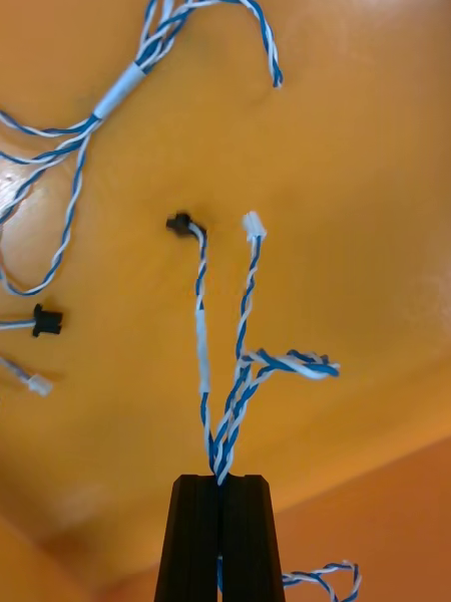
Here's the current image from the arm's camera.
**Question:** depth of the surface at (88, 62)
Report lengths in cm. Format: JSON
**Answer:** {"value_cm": 12.0}

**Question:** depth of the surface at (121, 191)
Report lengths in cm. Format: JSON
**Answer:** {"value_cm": 13.6}

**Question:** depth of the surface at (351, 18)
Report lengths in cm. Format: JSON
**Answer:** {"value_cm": 11.9}

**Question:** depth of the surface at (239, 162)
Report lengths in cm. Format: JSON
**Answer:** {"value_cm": 13.4}

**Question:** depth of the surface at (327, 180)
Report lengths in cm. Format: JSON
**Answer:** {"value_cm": 13.8}

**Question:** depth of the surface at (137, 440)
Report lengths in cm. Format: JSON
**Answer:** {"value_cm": 18.2}

